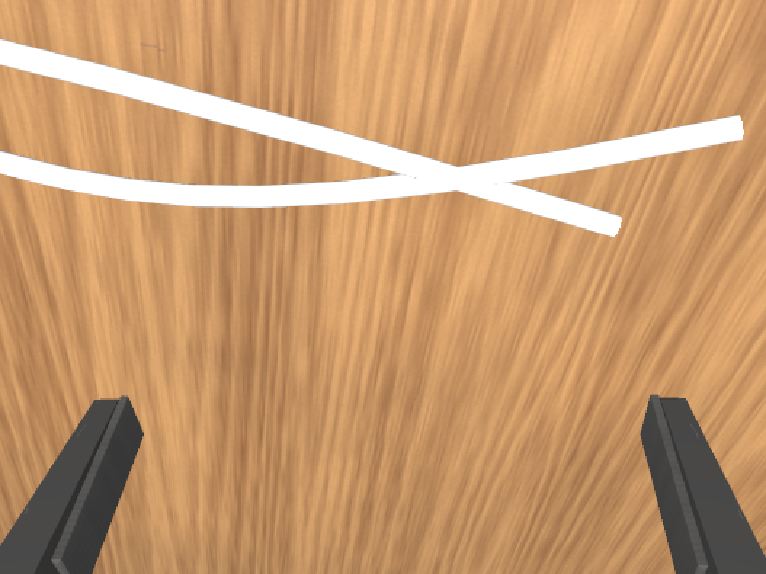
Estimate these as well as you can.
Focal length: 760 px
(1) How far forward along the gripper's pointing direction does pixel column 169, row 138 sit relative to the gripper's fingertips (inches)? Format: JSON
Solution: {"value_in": 2.4}
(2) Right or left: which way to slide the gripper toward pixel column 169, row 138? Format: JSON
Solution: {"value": "left"}
